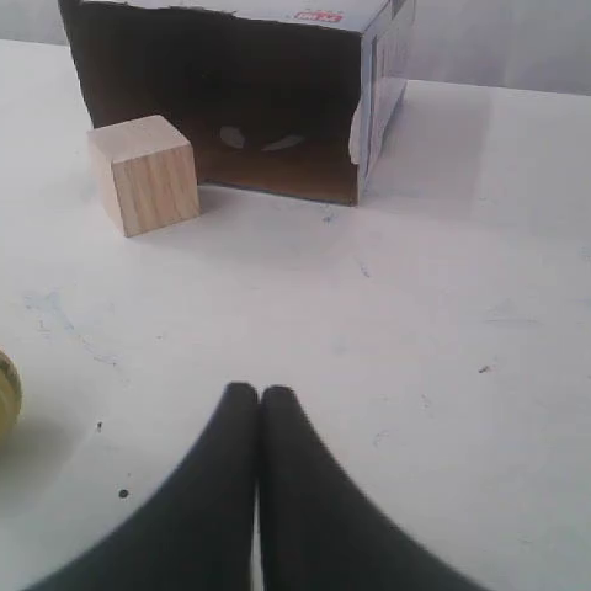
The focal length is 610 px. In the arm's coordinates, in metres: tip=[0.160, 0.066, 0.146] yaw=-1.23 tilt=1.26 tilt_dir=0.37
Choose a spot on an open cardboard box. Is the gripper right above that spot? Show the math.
Open cardboard box: at (237, 86)
Going straight down, the gripper lands: below the picture
Gap right in the picture: about -0.019 m
Gap up in the picture: about 0.359 m
Picture right, in the arm's axes = (cos(yaw), sin(yaw)) = (cos(-1.23), sin(-1.23)) = (0.334, -0.942)
Picture up, in the arm's axes = (-sin(yaw), cos(yaw)) = (0.942, 0.334)
Move = gap right * picture right + gap up * picture up = -0.019 * (0.334, -0.942) + 0.359 * (0.942, 0.334) = (0.332, 0.138) m
New position = tip + move = (0.160, 0.066) + (0.332, 0.138) = (0.492, 0.204) m
Distance to move = sqrt(0.332^2 + 0.138^2) = 0.360 m
Lined up (within 0.02 m)? 0.360 >= 0.02, so no
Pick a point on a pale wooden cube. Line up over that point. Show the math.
Pale wooden cube: at (144, 172)
Going straight down, the gripper lands: below the picture
Gap right in the picture: about -0.087 m
Gap up in the picture: about 0.300 m
Picture right, in the arm's axes = (cos(yaw), sin(yaw)) = (cos(-1.23), sin(-1.23)) = (0.334, -0.942)
Picture up, in the arm's axes = (-sin(yaw), cos(yaw)) = (0.942, 0.334)
Move = gap right * picture right + gap up * picture up = -0.087 * (0.334, -0.942) + 0.300 * (0.942, 0.334) = (0.254, 0.182) m
New position = tip + move = (0.160, 0.066) + (0.254, 0.182) = (0.414, 0.248) m
Distance to move = sqrt(0.254^2 + 0.182^2) = 0.312 m
Already lined up (within 0.02 m)? 0.312 >= 0.02, so no
